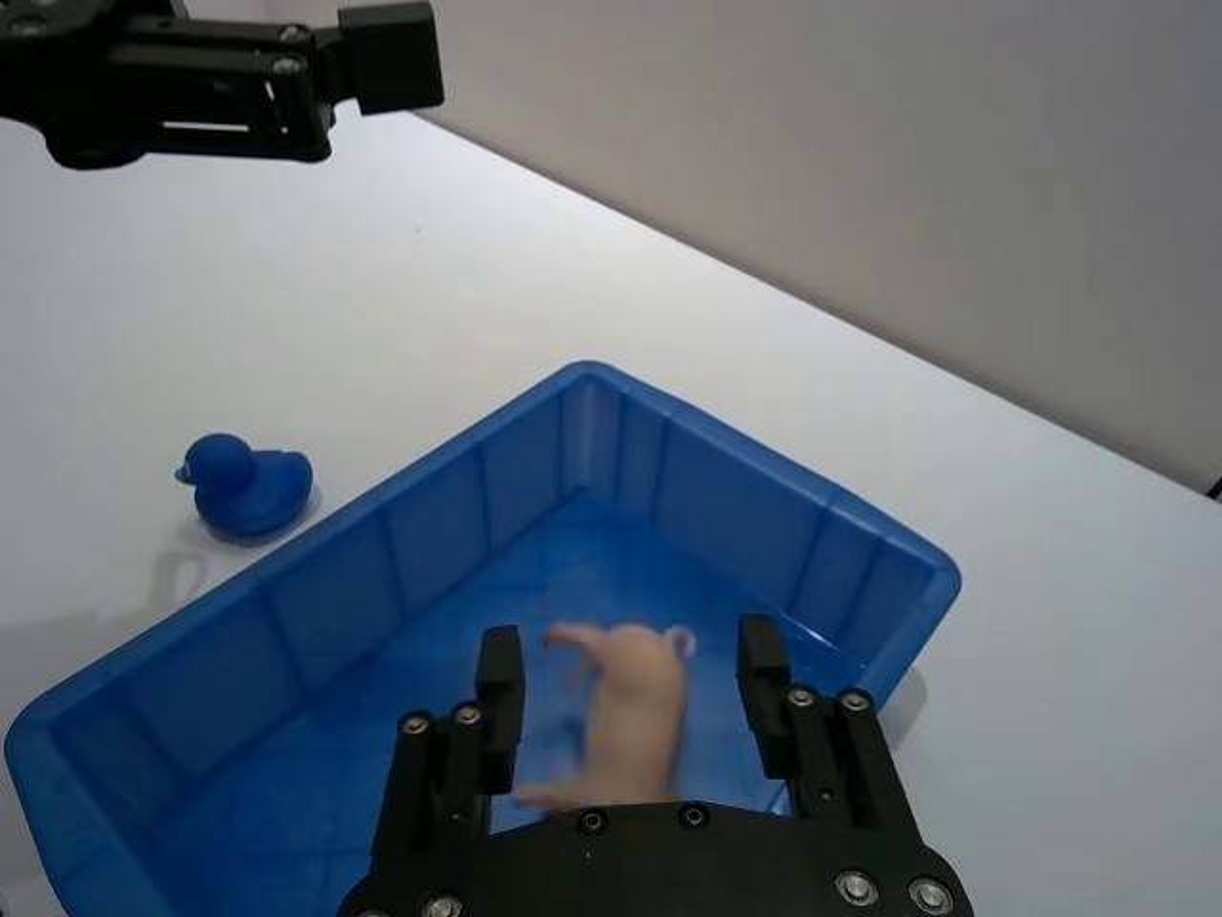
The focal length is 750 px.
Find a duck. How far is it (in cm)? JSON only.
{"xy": [245, 484], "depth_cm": 32.9}
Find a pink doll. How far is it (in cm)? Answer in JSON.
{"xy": [631, 740], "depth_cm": 25.0}
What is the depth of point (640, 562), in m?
0.34
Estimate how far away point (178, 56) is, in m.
0.14
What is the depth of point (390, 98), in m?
0.15
